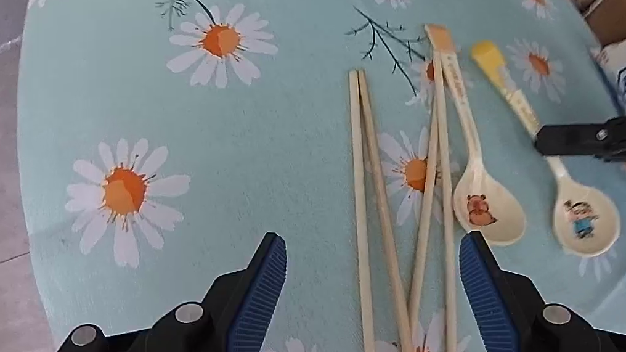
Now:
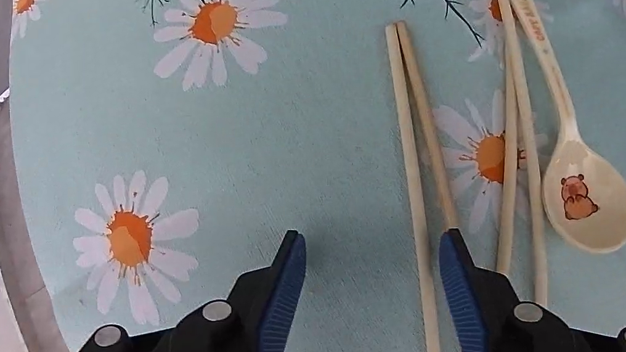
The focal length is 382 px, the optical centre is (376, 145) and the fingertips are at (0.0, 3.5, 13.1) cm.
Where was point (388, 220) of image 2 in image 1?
[337, 205]
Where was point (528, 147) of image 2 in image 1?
[444, 170]
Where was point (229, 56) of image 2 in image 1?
[230, 68]
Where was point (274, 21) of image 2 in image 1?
[268, 50]
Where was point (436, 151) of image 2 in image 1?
[377, 163]
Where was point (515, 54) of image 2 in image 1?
[441, 105]
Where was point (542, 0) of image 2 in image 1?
[466, 71]
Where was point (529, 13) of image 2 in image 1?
[455, 77]
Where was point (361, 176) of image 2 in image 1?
[320, 171]
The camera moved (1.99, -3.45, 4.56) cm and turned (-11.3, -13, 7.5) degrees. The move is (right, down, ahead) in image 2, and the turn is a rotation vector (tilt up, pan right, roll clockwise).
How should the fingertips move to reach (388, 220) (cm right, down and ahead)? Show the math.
Same point in image 1: (337, 205)
Lens distortion: small
Corrected for the turn = (337, 205) rotated by (11.3, 13, -7.5) degrees = (427, 128)
Shift in y = 128 − 220 = -92 px
Pixels from centre = 128 − 145 = -17 px
Depth = (focal length × move down − pixels from centre × move ahead) / shift = (382 × (-3.45) − (-17) × 4.56) / (-92) = (-1317.9 − (-77.52)) / (-92) = -1240.38 / (-92) = 13.5 cm
Right of the camera = (x − centre x) × depth / focal length = (388 − 376) × 13.5 / 382 = 0.4 cm
Down from the camera = (y − centre y) × depth / focal length = (220 − 145) × 13.5 / 382 = 2.7 cm
From the fingertips = (right, down, depth) − fingertips = (0.4, 2.7, 13.5) − (0.0, 3.5, 13.1) = (0.4, -0.8, 0.4) cm
Between the fingers? maybe
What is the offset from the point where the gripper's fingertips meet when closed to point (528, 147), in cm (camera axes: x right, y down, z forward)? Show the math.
Same point in image 1: (444, 170)
Lens distortion: small
Corrected for the turn = (444, 170) rotated by (11.3, 13, -7.5) degrees = (538, 77)
Shift in y = 77 − 147 = -70 px
Pixels from centre = 77 − 145 = -68 px
Depth = (focal length × move down − pixels from centre × move ahead) / shift = (382 × (-3.45) − (-68) × 4.56) / (-70) = (-1317.9 − (-310.08)) / (-70) = -1007.82 / (-70) = 14.4 cm
Right of the camera ≈ 6.1 cm
Down from the camera ≈ 0.0 cm
From the fingertips = (right, down, depth) − fingertips = (6.1, 0.0, 14.4) − (0.0, 3.5, 13.1) = (6.1, -3.5, 1.3) cm
Between the fingers? no
